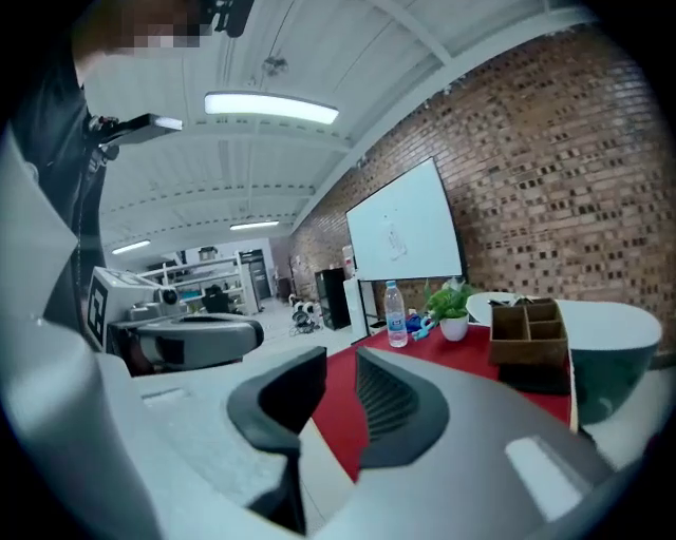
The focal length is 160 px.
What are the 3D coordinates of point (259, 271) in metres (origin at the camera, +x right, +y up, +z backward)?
(-2.891, -0.147, -5.454)

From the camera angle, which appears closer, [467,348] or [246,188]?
[467,348]

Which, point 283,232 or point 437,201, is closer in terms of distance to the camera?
point 437,201

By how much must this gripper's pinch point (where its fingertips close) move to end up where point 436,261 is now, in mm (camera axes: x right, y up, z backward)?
(751, 103, -997)

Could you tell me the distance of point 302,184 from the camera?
3141 millimetres

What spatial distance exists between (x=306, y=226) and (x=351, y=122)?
2547 millimetres

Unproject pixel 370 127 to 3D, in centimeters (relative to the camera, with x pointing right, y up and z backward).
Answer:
(44.0, 197.7, -179.2)

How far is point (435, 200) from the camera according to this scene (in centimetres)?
102.1

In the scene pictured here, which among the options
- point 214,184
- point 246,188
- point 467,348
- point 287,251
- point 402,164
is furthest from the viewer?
point 287,251

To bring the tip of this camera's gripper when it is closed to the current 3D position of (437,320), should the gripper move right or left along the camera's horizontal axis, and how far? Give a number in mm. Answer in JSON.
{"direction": "right", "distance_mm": 313}

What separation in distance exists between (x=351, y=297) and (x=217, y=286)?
2.53 m

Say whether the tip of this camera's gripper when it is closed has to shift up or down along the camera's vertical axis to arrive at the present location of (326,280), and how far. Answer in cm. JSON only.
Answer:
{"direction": "down", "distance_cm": 15.7}

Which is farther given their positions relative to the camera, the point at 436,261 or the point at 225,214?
the point at 225,214

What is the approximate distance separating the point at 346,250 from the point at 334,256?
830mm

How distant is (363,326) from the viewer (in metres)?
2.06

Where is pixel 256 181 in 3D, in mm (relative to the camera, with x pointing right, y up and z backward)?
(-1562, 1622, -2611)

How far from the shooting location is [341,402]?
311 mm

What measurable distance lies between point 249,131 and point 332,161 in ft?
4.95

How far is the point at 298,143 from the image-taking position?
1790 mm

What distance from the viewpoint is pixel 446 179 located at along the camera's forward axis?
1.15 meters

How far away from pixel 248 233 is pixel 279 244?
1.31 metres

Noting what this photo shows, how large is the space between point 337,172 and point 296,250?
9.928ft

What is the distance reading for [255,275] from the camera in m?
5.32

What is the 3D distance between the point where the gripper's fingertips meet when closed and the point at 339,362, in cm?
45.8

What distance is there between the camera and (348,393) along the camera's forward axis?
13.26 inches

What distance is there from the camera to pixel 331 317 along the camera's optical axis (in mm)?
2648

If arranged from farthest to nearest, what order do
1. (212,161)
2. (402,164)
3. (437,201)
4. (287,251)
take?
(287,251)
(212,161)
(402,164)
(437,201)
